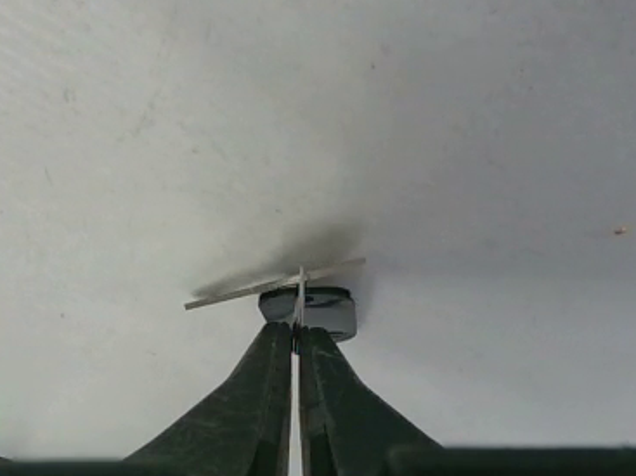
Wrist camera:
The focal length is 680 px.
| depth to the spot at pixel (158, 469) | 3.3 centimeters. |
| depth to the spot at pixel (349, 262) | 16.4 centimeters. |
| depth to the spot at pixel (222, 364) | 21.4 centimeters. |
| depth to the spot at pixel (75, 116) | 13.5 centimeters. |
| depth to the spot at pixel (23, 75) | 12.8 centimeters. |
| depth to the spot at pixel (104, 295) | 18.8 centimeters. |
